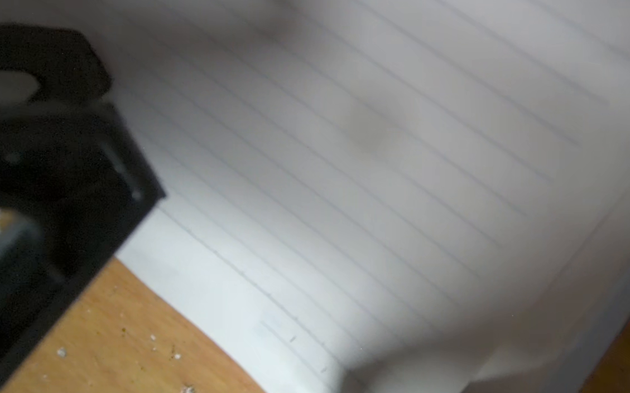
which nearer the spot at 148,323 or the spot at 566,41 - the spot at 566,41
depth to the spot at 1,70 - 101 mm
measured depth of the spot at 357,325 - 100 mm
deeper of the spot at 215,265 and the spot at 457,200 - the spot at 215,265
